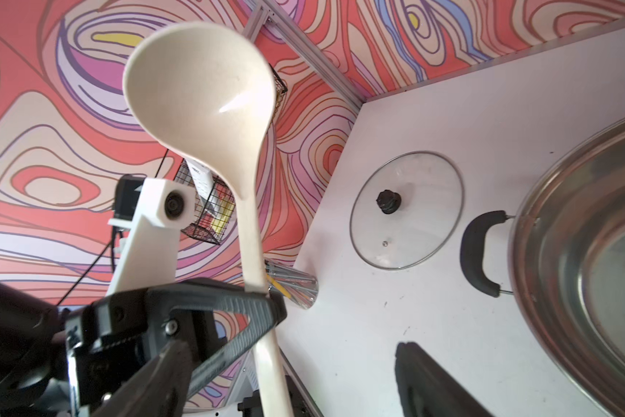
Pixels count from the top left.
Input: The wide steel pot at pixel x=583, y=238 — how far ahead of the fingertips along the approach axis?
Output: roughly 7.3 in
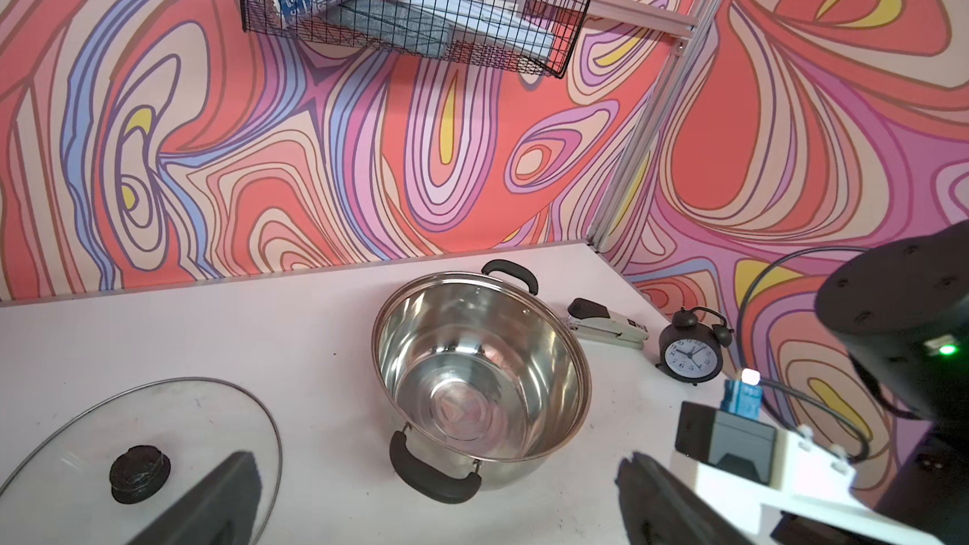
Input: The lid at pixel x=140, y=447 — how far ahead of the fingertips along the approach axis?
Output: roughly 7.4 in
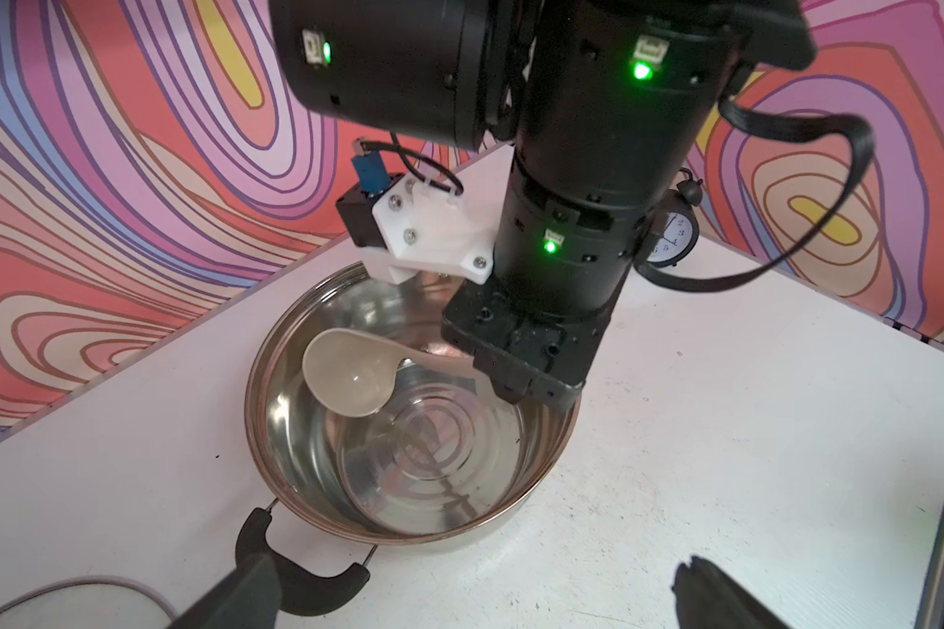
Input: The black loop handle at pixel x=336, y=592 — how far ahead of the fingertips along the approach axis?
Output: roughly 3.7 in
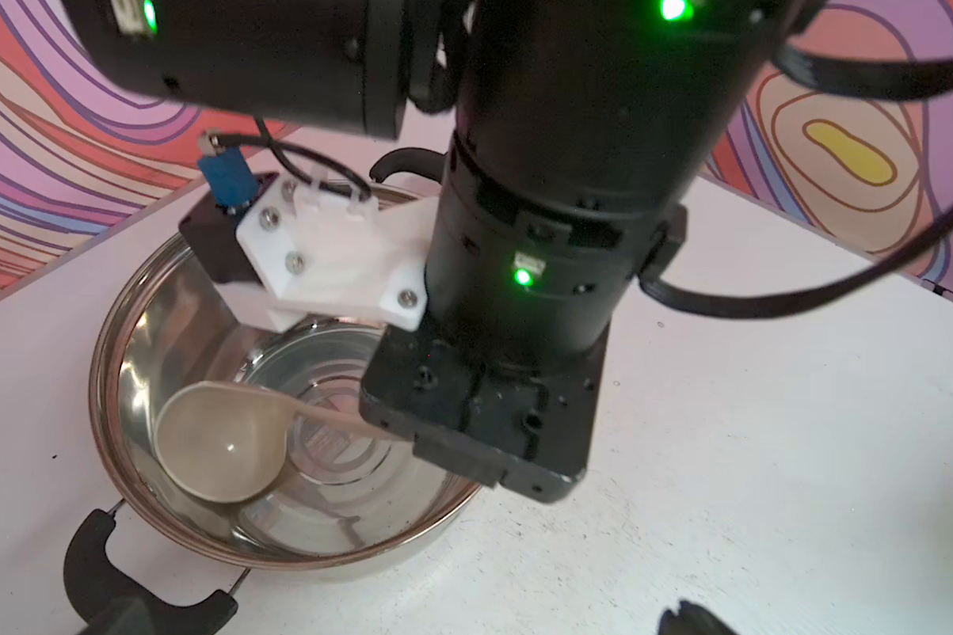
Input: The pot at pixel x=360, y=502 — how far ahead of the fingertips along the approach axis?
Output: roughly 8.9 in
